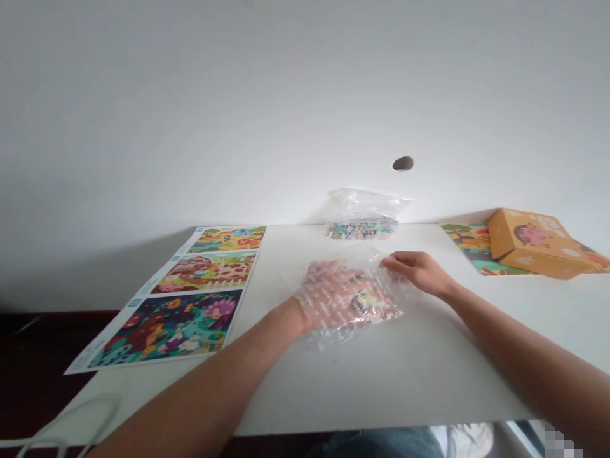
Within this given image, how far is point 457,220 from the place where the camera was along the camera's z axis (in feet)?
1.56

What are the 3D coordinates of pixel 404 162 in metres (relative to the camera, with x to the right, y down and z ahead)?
(0.214, -0.191, 0.388)

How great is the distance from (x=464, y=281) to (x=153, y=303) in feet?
1.77

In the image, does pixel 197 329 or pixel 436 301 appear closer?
pixel 436 301

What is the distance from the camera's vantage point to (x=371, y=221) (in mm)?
479

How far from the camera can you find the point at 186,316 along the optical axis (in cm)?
35.5

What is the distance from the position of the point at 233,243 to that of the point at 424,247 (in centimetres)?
44.3

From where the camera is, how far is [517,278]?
0.991ft

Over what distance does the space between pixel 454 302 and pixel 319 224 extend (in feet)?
1.24

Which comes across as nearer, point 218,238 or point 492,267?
point 492,267

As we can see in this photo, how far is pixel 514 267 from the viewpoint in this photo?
31.6cm

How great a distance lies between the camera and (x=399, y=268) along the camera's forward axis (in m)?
0.28

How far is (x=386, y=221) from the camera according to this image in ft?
1.53

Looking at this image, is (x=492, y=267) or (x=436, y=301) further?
(x=492, y=267)

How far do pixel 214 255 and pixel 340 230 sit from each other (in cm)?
28.2

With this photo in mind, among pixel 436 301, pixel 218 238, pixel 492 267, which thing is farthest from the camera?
pixel 218 238

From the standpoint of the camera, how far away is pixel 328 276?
29.8cm

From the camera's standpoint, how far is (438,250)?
39.4cm

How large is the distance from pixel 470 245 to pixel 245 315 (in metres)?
0.49

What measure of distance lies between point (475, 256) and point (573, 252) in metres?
0.16

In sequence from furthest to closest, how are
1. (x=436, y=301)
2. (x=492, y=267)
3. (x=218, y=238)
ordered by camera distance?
1. (x=218, y=238)
2. (x=492, y=267)
3. (x=436, y=301)

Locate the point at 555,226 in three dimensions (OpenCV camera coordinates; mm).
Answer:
(551, -5, 329)

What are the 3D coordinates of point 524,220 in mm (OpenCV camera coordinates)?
(505, -24, 359)
